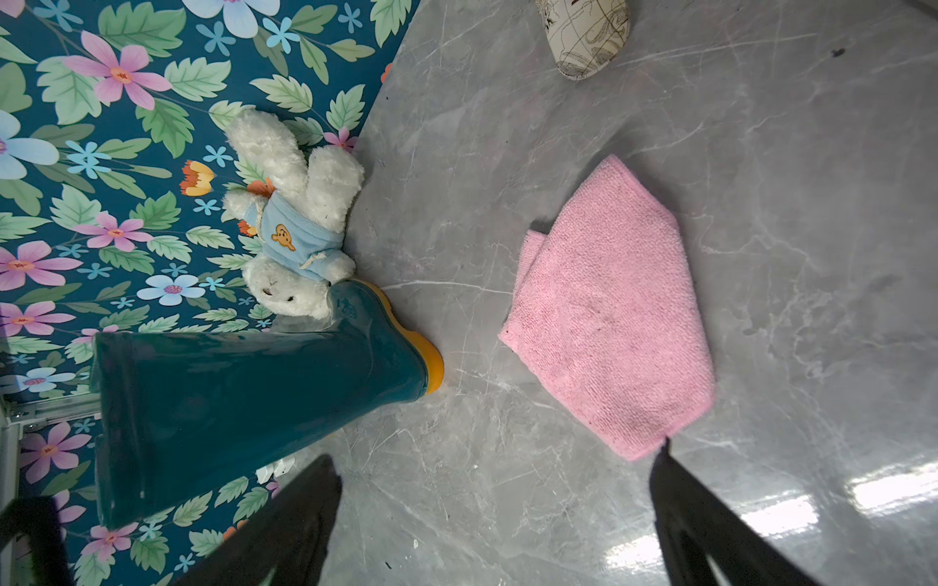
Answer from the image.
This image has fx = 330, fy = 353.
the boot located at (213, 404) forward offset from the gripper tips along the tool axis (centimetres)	10.6
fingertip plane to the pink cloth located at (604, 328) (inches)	5.8
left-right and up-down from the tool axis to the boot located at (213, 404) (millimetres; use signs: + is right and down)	[-189, 83]
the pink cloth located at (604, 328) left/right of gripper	right
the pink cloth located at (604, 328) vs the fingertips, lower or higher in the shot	higher
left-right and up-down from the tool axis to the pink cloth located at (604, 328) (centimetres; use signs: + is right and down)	[9.1, 5.1]
